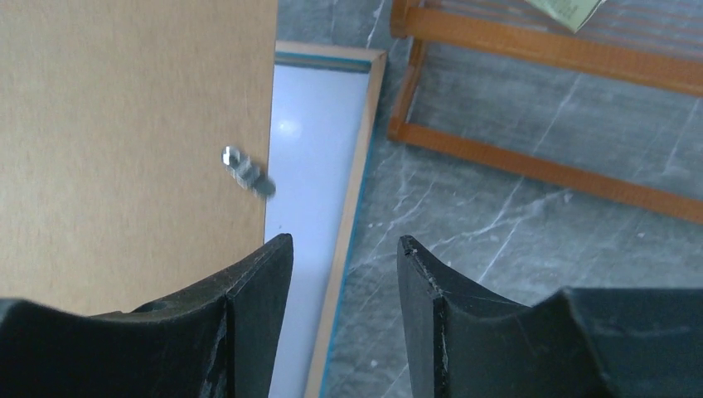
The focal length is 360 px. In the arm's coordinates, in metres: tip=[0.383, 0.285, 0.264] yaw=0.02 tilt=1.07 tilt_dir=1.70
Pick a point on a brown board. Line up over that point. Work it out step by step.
Brown board: pixel (91, 240)
Spot straight below the gripper: (397, 258)
Gap right in the image: about -0.064 m
Gap up in the image: about -0.003 m
Image right, in the arm's axes = (cos(yaw), sin(yaw)) = (cos(0.02), sin(0.02)) = (1.000, 0.020)
Image up, in the arm's axes = (-sin(yaw), cos(yaw)) = (-0.020, 1.000)
Move = gap right * image right + gap up * image up = -0.064 * (1.000, 0.020) + (-0.003) * (-0.020, 1.000) = (-0.064, -0.004) m
Goal = tip + move = (0.383, 0.285) + (-0.064, -0.004) = (0.319, 0.281) m
Distance to move = sqrt((-0.064)^2 + (-0.004)^2) = 0.064 m
Already lined up (within 0.02 m)? 0.064 >= 0.02, so no
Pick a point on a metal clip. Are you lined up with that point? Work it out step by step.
Metal clip: pixel (244, 172)
Spot straight below the gripper: (397, 258)
Gap right in the image: about -0.020 m
Gap up in the image: about 0.017 m
Image right, in the arm's axes = (cos(yaw), sin(yaw)) = (cos(0.02), sin(0.02)) = (1.000, 0.020)
Image up, in the arm's axes = (-sin(yaw), cos(yaw)) = (-0.020, 1.000)
Move = gap right * image right + gap up * image up = -0.020 * (1.000, 0.020) + 0.017 * (-0.020, 1.000) = (-0.020, 0.017) m
Goal = tip + move = (0.383, 0.285) + (-0.020, 0.017) = (0.363, 0.302) m
Distance to move = sqrt((-0.020)^2 + 0.017^2) = 0.026 m
Lined up (within 0.02 m)? 0.026 >= 0.02, so no
